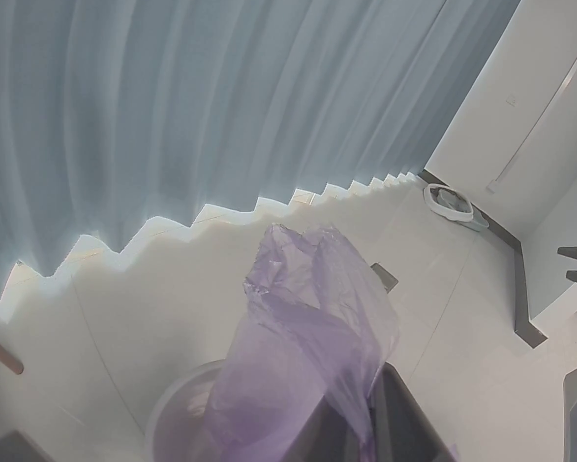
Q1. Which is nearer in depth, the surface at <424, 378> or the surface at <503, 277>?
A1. surface at <424, 378>

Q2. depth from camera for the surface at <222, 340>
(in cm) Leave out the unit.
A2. 58.9

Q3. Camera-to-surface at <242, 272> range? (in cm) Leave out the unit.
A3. 76.6

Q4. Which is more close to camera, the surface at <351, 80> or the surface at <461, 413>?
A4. surface at <461, 413>

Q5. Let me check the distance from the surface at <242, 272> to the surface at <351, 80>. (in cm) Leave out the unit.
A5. 77.0

